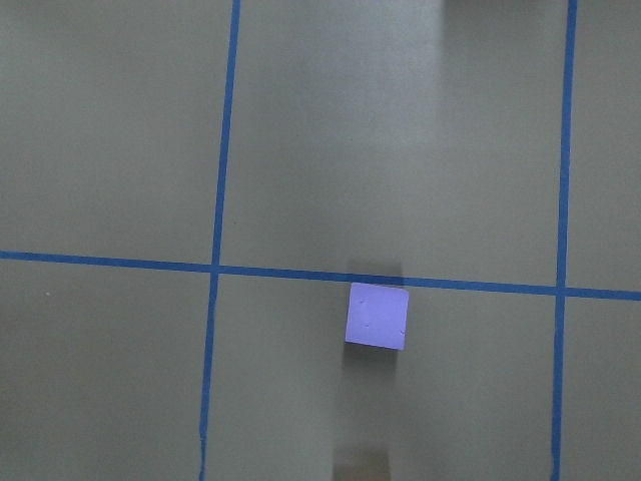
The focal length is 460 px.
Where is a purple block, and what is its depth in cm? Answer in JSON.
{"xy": [377, 315], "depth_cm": 47.7}
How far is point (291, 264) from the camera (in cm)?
54.8
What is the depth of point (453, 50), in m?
0.544
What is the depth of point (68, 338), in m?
0.568
